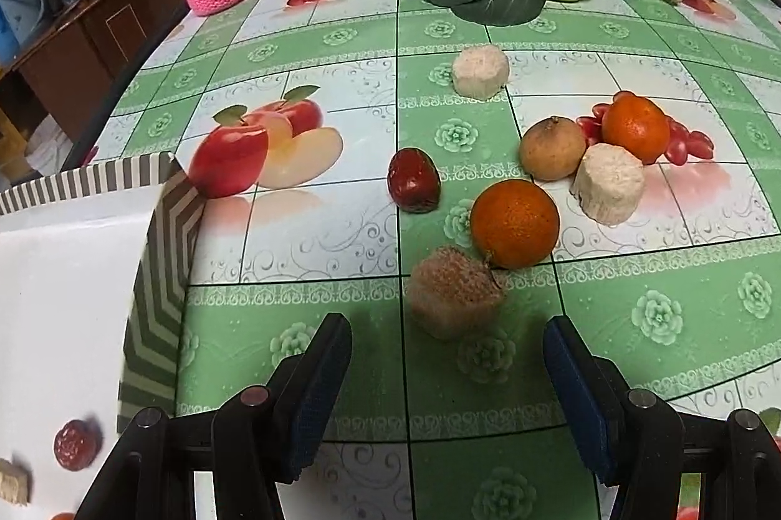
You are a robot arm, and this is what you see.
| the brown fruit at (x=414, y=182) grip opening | 0.8 inches. |
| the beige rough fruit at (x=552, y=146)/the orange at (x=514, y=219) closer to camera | The orange. |
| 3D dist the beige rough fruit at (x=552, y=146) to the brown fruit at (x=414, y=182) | 2.2 inches. |
